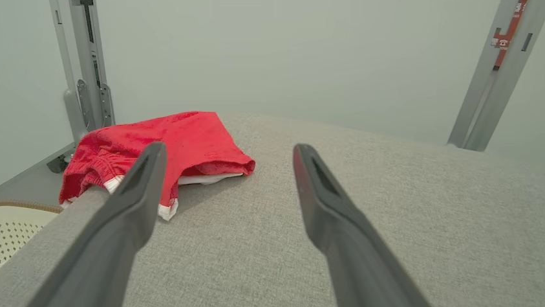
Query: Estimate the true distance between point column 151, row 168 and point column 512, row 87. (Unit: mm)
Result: Approximately 828 mm.
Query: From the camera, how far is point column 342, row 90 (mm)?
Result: Looks like 794 mm.
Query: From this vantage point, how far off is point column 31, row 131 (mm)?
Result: About 739 mm from the camera.
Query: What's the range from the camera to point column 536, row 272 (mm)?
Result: I'd estimate 293 mm.
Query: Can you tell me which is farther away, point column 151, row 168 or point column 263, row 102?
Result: Probably point column 263, row 102.
